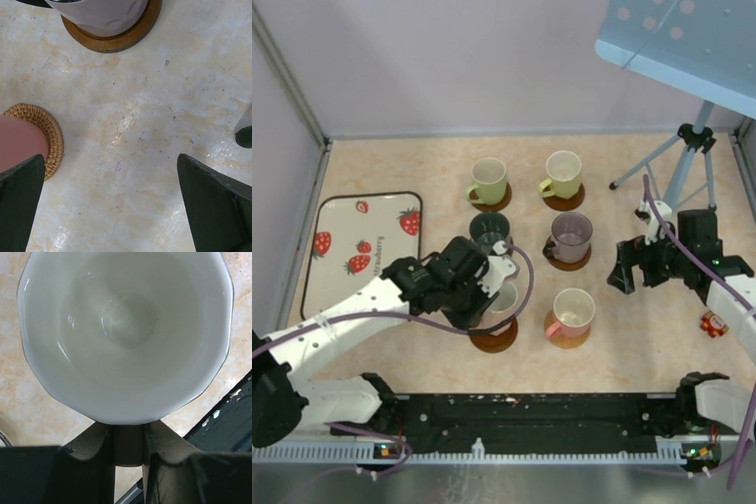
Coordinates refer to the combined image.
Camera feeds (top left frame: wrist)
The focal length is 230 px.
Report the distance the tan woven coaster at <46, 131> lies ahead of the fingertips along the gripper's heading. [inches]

approximately 3.4in

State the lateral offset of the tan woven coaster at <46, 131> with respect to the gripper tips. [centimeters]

left: 7.8cm

